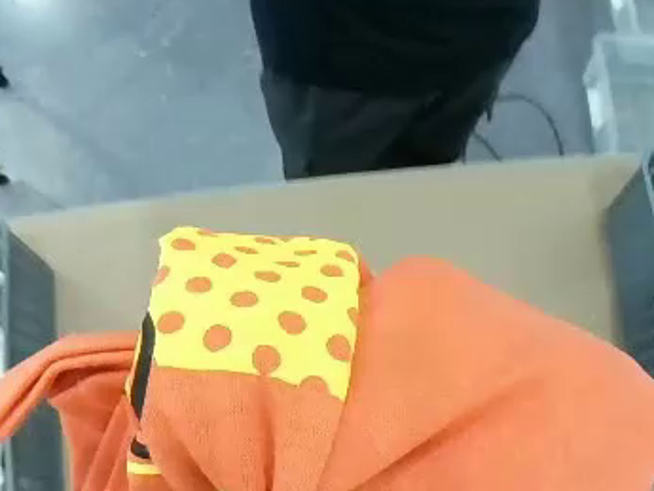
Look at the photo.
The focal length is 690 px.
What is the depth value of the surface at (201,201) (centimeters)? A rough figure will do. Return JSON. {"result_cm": 66}
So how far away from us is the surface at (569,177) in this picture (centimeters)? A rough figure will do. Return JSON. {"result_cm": 66}
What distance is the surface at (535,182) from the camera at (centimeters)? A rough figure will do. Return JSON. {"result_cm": 66}
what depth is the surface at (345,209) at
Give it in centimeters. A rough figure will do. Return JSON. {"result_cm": 66}
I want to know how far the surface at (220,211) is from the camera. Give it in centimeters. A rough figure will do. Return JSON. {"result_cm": 66}
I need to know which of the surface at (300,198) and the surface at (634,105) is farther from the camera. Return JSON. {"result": "surface at (634,105)"}
